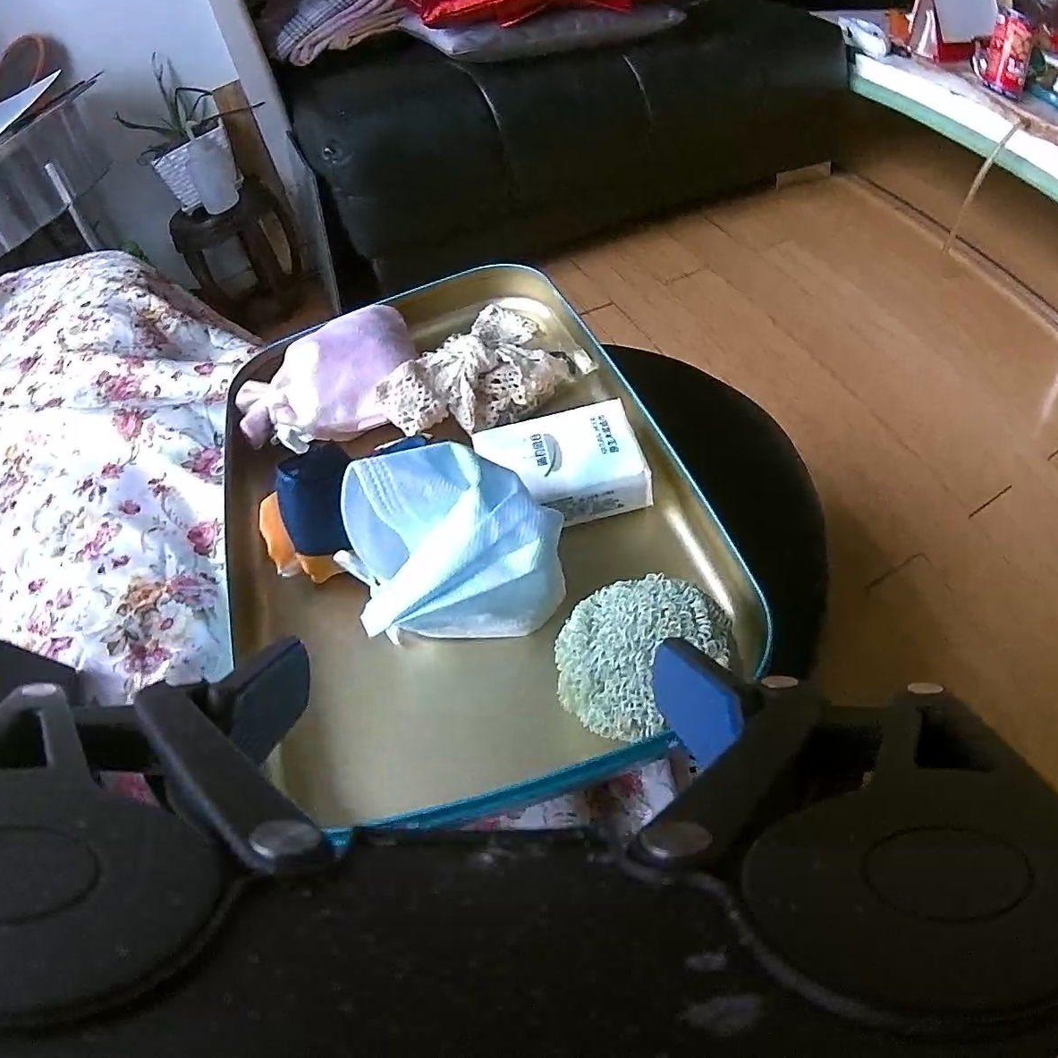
Depth-wise, the pink pouch near (321, 389) or the light blue face mask: which comes first? -> The light blue face mask
will need to grip the light blue face mask, how wide is it -> 7.6 cm
Which is nearer to us in this shot, the round black stool near (728, 442) or the white tissue pack? -> The white tissue pack
distance from the light blue face mask near (455, 551) to the white tissue pack near (579, 462)? -> 7.6 cm
